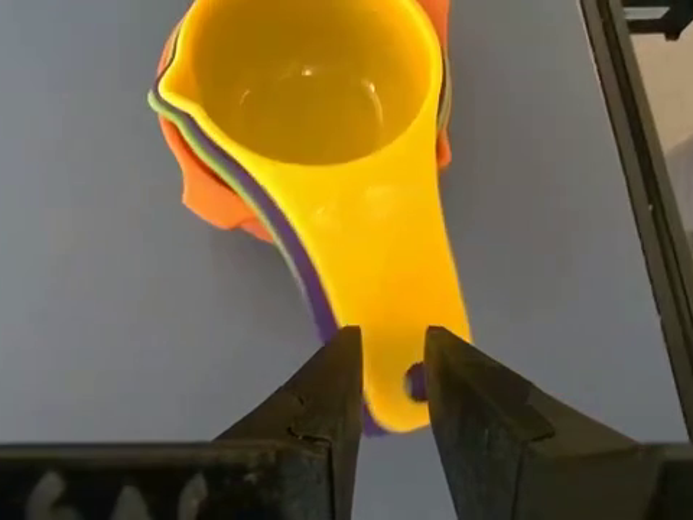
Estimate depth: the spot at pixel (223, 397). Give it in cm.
Roughly 15.9 centimetres

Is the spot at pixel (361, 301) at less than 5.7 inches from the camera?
Yes

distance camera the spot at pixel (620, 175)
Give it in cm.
Roughly 19.1 centimetres

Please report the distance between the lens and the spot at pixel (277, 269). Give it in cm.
Roughly 17.2 centimetres

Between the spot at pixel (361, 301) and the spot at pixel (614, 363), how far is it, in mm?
Roughly 117 millimetres

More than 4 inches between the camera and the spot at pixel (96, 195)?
Yes

